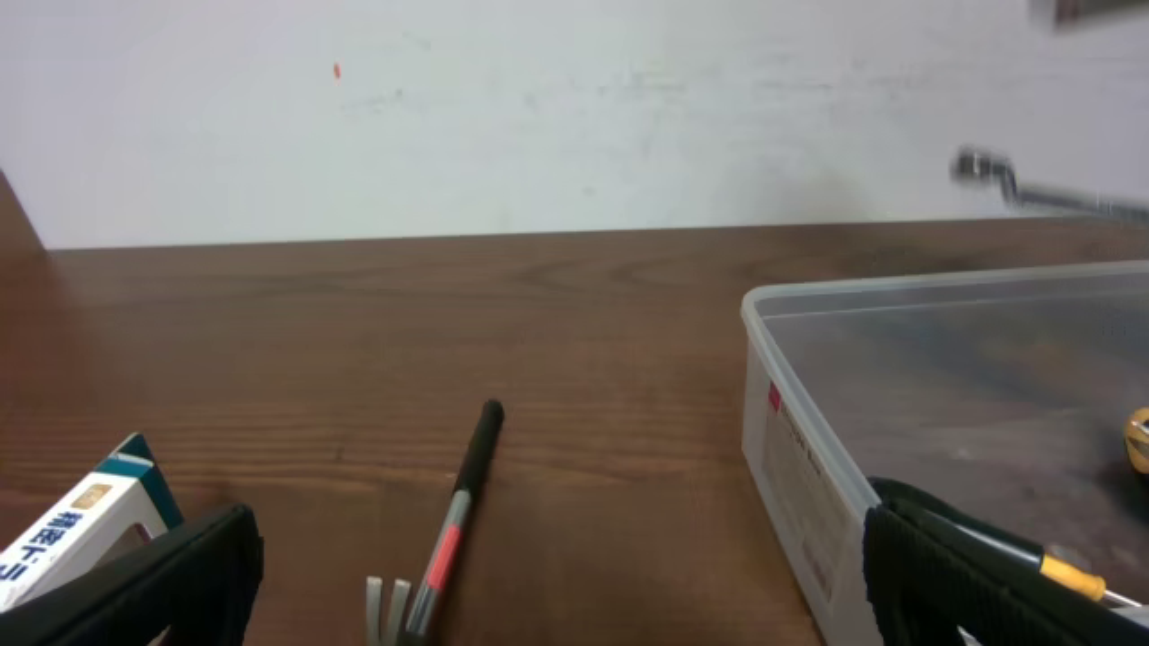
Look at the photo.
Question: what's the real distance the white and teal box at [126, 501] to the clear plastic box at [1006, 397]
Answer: about 45.7 cm

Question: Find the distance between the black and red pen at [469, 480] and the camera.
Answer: about 31.3 cm

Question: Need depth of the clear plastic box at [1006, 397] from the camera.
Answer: about 35.2 cm

